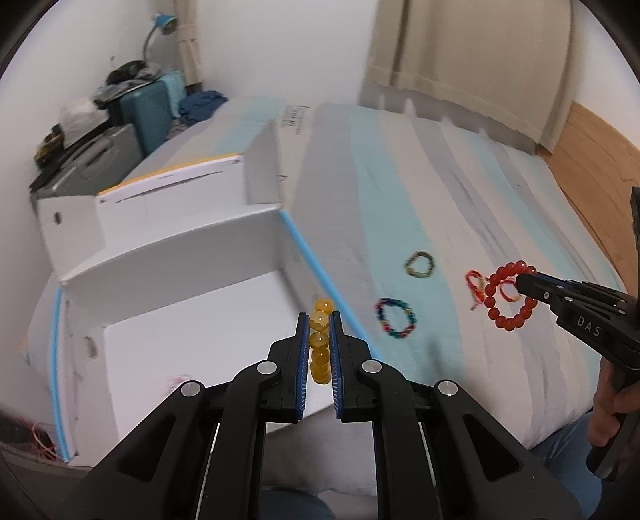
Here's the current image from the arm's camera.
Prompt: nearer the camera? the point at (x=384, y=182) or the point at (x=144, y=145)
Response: point at (x=384, y=182)

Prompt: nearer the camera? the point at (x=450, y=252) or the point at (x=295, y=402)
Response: point at (x=295, y=402)

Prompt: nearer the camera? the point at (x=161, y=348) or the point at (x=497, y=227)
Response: point at (x=161, y=348)

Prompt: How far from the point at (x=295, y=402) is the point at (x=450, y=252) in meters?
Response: 0.484

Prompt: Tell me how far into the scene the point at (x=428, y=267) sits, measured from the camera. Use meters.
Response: 0.419

